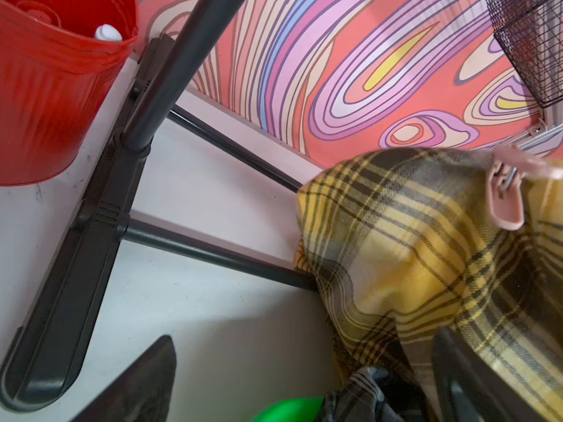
To line up with the clothespin at column 504, row 195, the gripper must shift right.
From the lens, the clothespin at column 504, row 195 is about 0.182 m away.
